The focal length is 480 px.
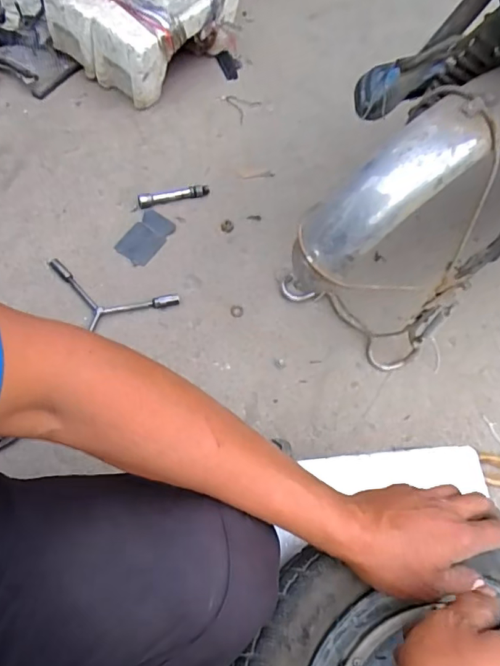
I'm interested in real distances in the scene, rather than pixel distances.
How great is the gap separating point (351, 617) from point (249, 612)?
0.111 meters

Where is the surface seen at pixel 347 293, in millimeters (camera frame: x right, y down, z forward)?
(170, -64, 951)

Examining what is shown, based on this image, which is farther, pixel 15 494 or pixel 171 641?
pixel 15 494

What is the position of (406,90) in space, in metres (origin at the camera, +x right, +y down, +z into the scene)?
(0.171, -0.272, 0.623)

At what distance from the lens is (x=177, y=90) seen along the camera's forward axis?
121.5cm

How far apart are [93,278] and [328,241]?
1.489ft

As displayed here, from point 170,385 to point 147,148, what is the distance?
0.874 m

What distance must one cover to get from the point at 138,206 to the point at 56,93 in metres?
0.374

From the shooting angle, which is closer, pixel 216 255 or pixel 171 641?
pixel 171 641

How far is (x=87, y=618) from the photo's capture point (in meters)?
0.313

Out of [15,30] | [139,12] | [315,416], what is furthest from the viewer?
[15,30]

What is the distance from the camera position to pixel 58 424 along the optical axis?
0.290 meters

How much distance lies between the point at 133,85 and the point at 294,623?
3.578 feet

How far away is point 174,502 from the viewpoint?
1.110 feet

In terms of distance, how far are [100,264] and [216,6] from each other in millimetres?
664

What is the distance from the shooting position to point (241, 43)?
1.324 meters

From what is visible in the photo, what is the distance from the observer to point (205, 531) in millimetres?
326

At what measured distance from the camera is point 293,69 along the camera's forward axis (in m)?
1.426

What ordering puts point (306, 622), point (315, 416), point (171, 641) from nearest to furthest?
point (171, 641) → point (306, 622) → point (315, 416)

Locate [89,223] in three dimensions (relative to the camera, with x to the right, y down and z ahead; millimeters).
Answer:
(-323, -208, 940)

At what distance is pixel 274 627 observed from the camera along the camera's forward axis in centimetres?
36.5

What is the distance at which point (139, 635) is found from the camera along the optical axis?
31.2 centimetres

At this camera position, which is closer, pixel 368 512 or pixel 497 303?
pixel 368 512
